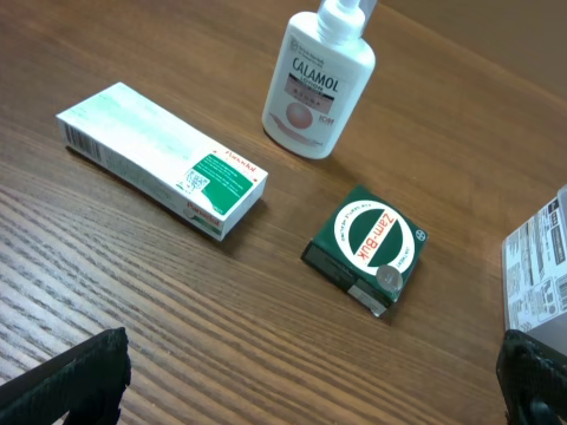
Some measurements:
1. distance gripper fingertips→the Calamol bottle?
0.194 metres
2. displacement to the white-and-green carton seen at (119,129), fingertip origin, gripper axes
0.119 metres left, then 0.016 metres up, then 0.160 metres forward
3. How far forward, along the gripper's axis, is the green Zam-Buk box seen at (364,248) from the tips of the jaws?
0.136 metres
4. Is the green Zam-Buk box on the gripper's right or left side?
right
